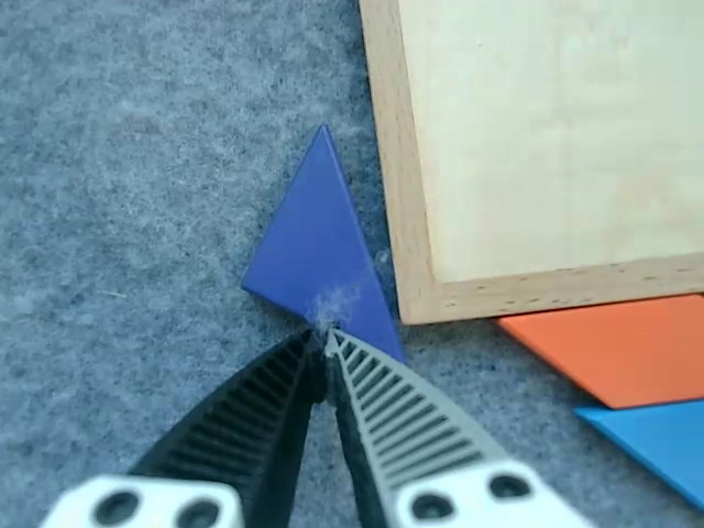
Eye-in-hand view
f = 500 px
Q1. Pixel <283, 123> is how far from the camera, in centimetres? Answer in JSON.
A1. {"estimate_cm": 13.3}

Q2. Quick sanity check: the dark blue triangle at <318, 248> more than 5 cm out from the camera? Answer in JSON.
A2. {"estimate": true}

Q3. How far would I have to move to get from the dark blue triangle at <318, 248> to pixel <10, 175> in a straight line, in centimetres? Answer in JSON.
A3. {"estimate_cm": 9.0}

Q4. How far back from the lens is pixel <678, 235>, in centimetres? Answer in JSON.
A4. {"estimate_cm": 12.1}

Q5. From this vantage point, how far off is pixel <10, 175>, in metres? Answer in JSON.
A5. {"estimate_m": 0.137}

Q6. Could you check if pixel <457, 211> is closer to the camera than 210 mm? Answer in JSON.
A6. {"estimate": true}

